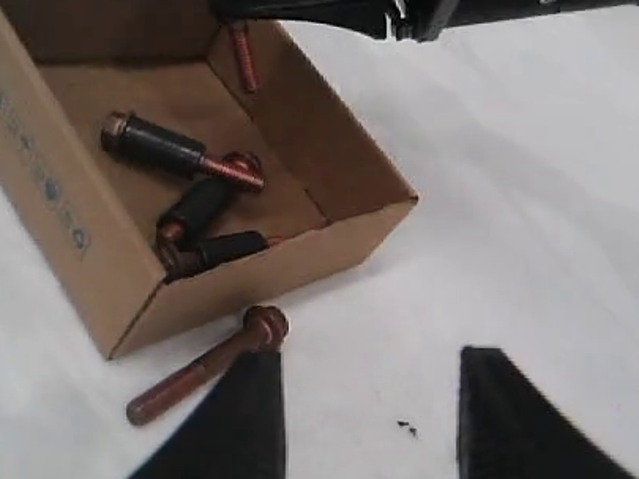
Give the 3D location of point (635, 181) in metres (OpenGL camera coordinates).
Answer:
(0.261, 0.048, -0.633)

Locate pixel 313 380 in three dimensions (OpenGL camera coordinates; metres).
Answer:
(-0.002, -0.058, -0.327)

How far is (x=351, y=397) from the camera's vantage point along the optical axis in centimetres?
33.1

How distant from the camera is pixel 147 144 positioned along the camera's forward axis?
0.34m

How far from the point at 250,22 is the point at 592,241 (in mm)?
283

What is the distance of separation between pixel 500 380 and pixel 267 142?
320 millimetres

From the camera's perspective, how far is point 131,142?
1.099 ft

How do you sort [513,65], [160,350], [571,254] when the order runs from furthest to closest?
[513,65] > [571,254] > [160,350]

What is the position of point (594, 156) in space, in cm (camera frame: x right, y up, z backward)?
(22.4, 6.8, -62.4)

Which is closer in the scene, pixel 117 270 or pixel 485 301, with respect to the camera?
pixel 117 270

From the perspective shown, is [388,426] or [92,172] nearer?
[92,172]

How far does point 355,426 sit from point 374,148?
0.13m

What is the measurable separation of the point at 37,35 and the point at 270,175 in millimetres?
125

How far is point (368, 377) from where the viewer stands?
0.34 metres

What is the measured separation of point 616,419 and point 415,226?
147 mm

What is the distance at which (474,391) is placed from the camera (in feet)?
0.33

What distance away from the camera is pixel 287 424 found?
30.7 centimetres

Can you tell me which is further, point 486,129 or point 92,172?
point 486,129

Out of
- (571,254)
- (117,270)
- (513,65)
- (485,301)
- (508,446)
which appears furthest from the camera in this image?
(513,65)

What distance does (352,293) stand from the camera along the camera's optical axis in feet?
1.22

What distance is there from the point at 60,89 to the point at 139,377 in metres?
0.14

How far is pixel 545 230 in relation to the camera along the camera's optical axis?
50.5cm

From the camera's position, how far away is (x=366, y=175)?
373mm
